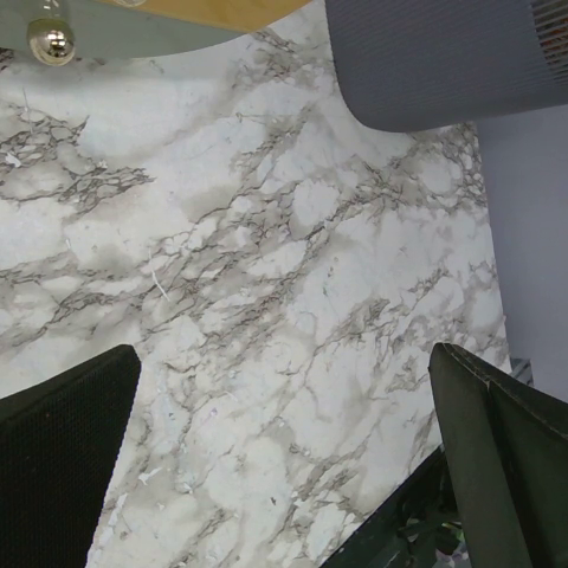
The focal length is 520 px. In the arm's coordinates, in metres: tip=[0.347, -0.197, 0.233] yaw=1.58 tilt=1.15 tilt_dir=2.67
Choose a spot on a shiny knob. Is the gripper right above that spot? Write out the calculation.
Shiny knob: at (50, 34)
Where the gripper would land: (21, 340)
Offset right in the picture ≈ -0.014 m (measured in the arm's xy plane; from this camera angle, the point appears right of the landing spot)
Offset up in the picture ≈ 0.155 m
Picture right, in the arm's axes = (cos(yaw), sin(yaw)) = (cos(1.58), sin(1.58)) = (-0.009, 1.000)
Picture up, in the arm's axes = (-sin(yaw), cos(yaw)) = (-1.000, -0.009)
Move = offset right · picture right + offset up · picture up = -0.014 · (-0.009, 1.000) + 0.155 · (-1.000, -0.009) = (-0.155, -0.015) m
Goal = tip + move = (0.347, -0.197) + (-0.155, -0.015) = (0.192, -0.212) m
Distance to move = √((-0.155)² + (-0.015)²) = 0.156 m
Lined up (within 0.02 m)? 0.156 ≥ 0.02, so no
